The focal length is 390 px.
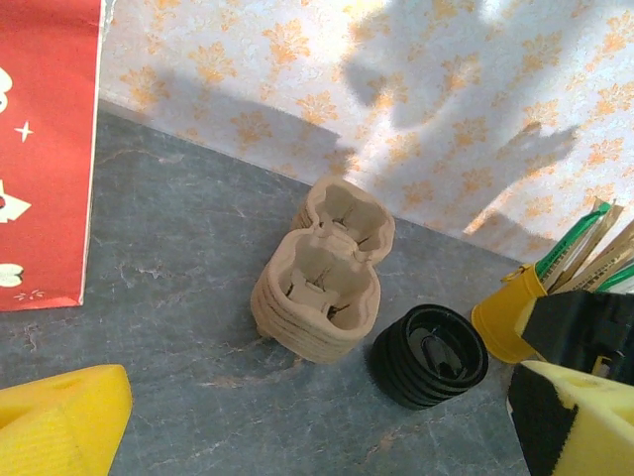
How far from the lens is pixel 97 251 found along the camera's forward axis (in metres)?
0.36

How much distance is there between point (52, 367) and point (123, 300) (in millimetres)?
74

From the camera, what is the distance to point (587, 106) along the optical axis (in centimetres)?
53.3

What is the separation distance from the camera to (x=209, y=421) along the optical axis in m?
0.32

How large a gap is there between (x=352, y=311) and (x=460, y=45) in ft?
1.15

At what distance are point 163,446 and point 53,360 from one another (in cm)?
10.6

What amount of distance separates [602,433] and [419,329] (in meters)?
0.36

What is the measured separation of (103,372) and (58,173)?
0.17m

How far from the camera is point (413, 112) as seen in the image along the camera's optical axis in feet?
1.75

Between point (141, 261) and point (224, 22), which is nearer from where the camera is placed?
point (141, 261)

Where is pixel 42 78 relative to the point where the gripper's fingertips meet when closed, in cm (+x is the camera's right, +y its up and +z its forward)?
(-12.5, 10.8, 8.3)

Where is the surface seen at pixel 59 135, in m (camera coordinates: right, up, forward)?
(-0.131, 0.054, 0.200)

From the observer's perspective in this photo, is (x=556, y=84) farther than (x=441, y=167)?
No

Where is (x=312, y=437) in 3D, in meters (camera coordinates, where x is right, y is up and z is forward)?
(0.000, -0.177, 0.345)

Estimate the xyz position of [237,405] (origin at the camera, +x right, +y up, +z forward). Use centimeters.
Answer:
(-6.4, -14.3, 33.4)

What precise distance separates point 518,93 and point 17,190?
55.9 centimetres

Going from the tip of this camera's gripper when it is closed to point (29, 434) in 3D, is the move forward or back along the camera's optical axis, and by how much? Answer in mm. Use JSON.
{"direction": "back", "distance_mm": 29}

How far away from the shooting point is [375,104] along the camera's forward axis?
20.53 inches

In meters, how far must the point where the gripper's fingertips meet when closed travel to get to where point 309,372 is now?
0.31

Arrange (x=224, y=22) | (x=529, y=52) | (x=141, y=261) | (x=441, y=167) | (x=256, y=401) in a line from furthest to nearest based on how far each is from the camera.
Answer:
(x=441, y=167) → (x=529, y=52) → (x=224, y=22) → (x=141, y=261) → (x=256, y=401)

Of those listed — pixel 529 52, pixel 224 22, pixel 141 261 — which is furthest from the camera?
pixel 529 52

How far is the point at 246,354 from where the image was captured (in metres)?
0.37

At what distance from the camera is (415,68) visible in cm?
48.8

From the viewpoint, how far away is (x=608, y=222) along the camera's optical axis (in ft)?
1.56

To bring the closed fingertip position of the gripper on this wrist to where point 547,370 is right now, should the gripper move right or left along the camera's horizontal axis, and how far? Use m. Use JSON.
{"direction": "right", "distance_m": 0.049}

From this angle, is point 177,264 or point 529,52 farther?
point 529,52

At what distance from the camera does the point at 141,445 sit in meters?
0.28
